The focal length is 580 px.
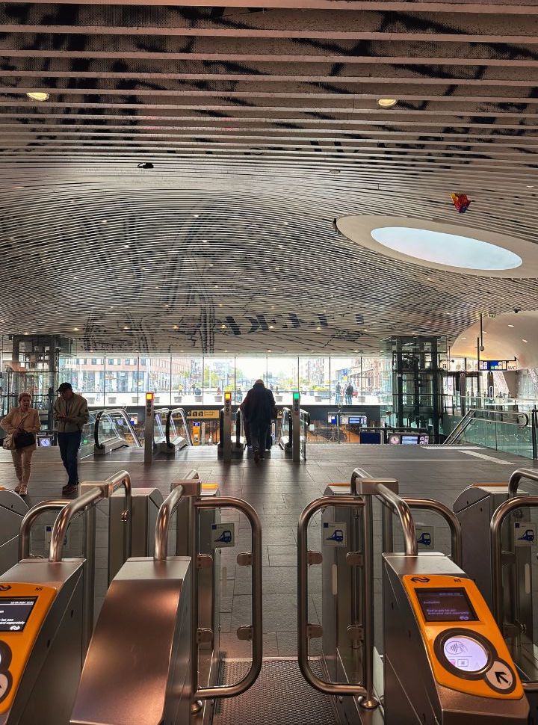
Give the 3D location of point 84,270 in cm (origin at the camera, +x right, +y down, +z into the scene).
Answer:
(-481, -239, 1502)

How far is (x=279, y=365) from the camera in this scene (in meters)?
37.0

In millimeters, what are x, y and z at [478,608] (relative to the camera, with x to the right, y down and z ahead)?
(607, 711, 1667)

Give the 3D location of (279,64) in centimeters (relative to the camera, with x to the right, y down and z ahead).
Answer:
(9, -269, 519)

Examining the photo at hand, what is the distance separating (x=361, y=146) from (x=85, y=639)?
5.96m

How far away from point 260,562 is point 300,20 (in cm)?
419

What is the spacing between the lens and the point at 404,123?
20.0 ft

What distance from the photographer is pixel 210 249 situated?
13.6 meters

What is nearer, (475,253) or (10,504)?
(10,504)

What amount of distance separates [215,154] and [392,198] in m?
3.53

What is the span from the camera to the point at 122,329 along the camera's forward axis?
81.5ft

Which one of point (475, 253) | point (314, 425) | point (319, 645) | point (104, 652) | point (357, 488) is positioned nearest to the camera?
point (104, 652)

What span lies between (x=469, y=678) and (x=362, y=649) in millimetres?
1606

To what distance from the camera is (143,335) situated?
1047 inches

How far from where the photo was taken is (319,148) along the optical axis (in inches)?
268

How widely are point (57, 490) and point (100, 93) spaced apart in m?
5.49

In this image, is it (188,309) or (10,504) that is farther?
(188,309)

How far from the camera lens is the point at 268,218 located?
11273 millimetres

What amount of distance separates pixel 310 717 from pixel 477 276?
14.0m

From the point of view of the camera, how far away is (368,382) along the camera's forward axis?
36.4m

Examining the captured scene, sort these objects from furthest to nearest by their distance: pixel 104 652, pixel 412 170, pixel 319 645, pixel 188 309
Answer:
1. pixel 188 309
2. pixel 412 170
3. pixel 319 645
4. pixel 104 652

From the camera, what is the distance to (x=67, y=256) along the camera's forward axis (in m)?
13.5
